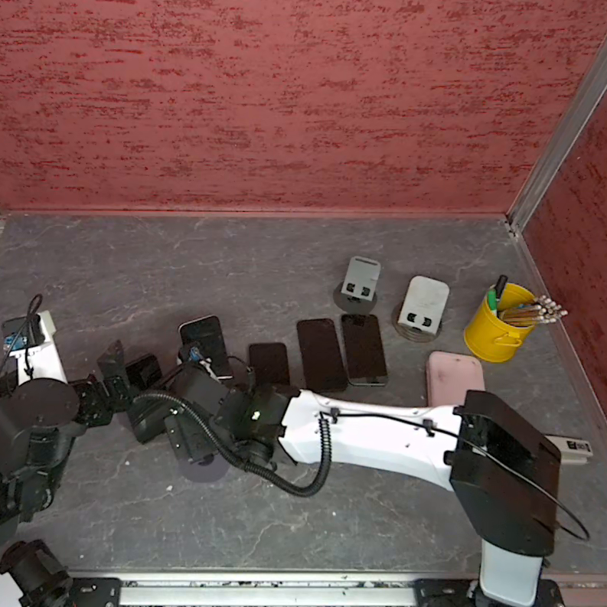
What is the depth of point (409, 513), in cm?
84.2
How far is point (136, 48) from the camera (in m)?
0.954
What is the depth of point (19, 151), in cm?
113.7
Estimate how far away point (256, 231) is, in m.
1.212
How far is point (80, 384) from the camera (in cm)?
57.6
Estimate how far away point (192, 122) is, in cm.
107.5
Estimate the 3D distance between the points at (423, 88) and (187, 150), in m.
0.463
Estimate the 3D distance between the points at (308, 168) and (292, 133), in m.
0.102
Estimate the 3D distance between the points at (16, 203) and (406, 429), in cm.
103.4
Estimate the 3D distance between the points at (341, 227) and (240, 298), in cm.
29.4
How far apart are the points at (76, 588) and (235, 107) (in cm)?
82.5
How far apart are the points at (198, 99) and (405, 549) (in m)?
0.819
